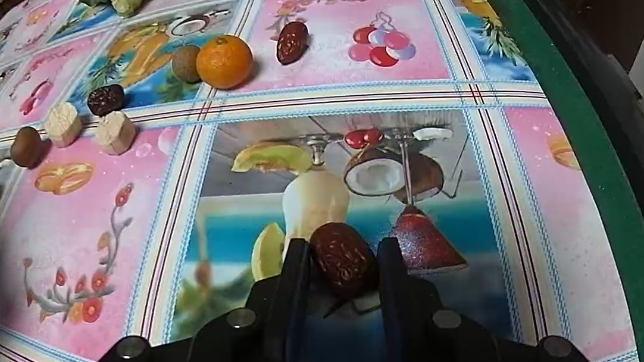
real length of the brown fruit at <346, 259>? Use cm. Approx. 2.6 cm.
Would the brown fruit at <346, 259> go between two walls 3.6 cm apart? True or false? True.
